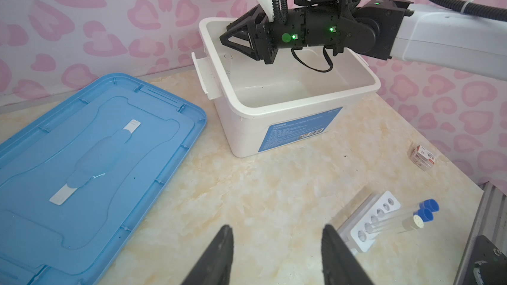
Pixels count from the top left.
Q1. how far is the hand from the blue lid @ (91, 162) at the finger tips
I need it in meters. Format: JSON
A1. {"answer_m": 0.397}

